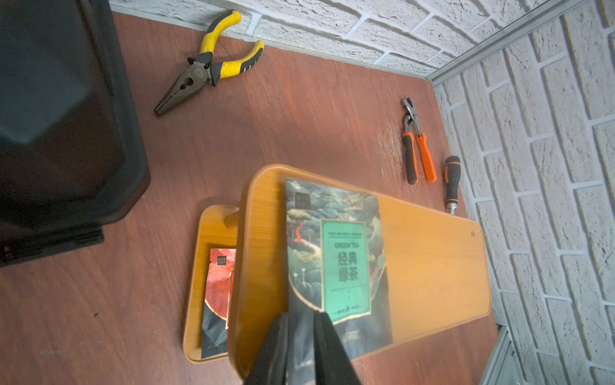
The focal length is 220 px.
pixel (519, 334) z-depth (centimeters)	63.2
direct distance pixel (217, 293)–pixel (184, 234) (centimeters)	6.2
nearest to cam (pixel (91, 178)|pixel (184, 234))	pixel (91, 178)
